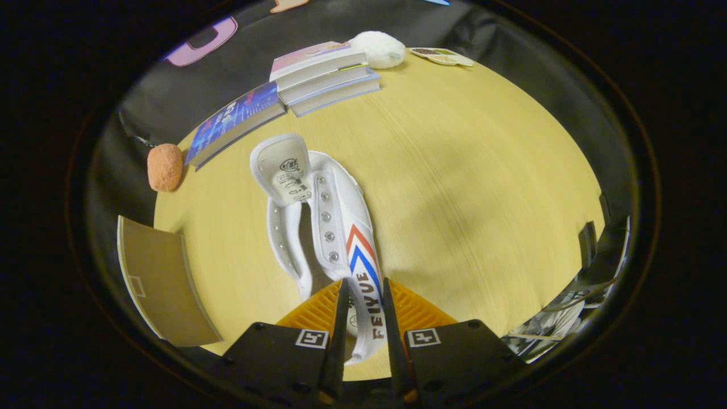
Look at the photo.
Operator: Let me know the depth of the table seen at (466, 187). Roughly is fine.
Robot: around 184 millimeters
Operator: what depth is the point at (292, 101) at
Roughly is fine.
Robot: around 237 millimeters
Operator: how far is the table seen at (466, 187) from the point at (326, 196) in real life
Roughly is fine.
Robot: around 147 millimeters
Operator: What is the depth value of the point at (451, 96)? Roughly is fine.
Robot: around 234 millimeters
Operator: Distance of the point at (326, 196) from the lens? Roughly is fine.
Robot: around 159 millimeters
Operator: Please compute the straight-line distance between the point at (340, 245) and the point at (304, 113). Roughly is fine.
Robot: around 266 millimeters
Operator: what is distance of the point at (304, 113) to the camera
Roughly is fine.
Robot: around 262 millimeters
Operator: At what distance from the camera does the point at (299, 318) appear? Roughly is fine.
Robot: around 84 millimeters
